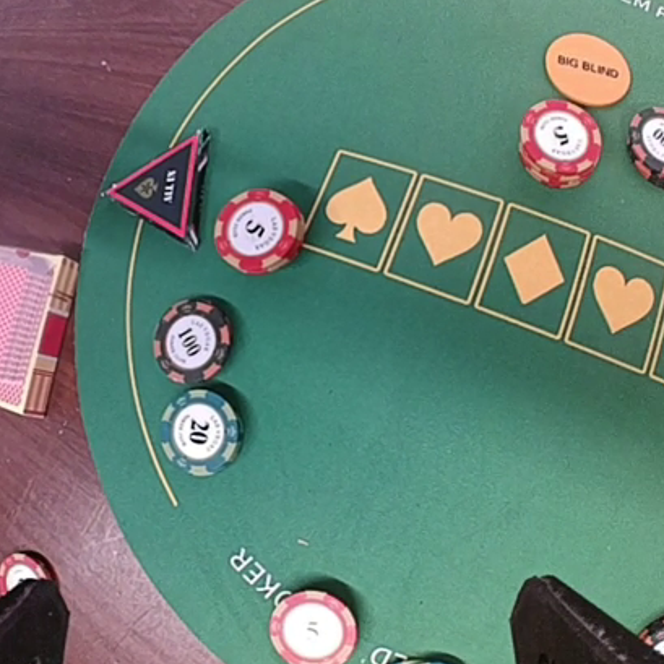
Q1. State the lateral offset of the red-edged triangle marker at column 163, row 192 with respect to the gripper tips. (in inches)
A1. Left by 2.6 inches

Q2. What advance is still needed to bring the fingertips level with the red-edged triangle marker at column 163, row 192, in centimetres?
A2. 22.7 centimetres

